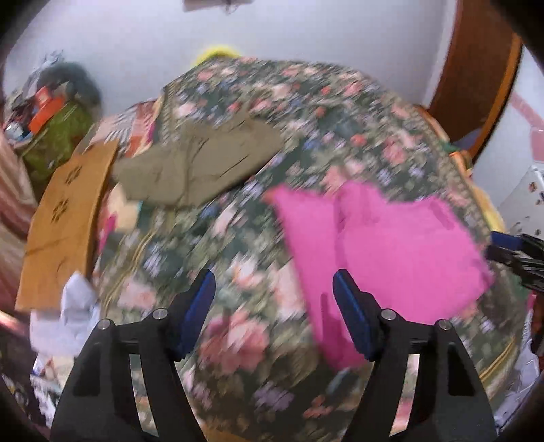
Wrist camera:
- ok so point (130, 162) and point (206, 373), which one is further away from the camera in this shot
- Point (130, 162).
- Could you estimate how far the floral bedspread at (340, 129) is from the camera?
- 330 millimeters.
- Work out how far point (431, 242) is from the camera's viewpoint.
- 205 millimeters.
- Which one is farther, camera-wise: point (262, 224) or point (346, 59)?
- Point (346, 59).
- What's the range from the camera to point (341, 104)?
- 367 millimeters.
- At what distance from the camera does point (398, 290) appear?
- 155 millimeters.
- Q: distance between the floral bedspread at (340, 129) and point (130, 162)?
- 421 millimeters.
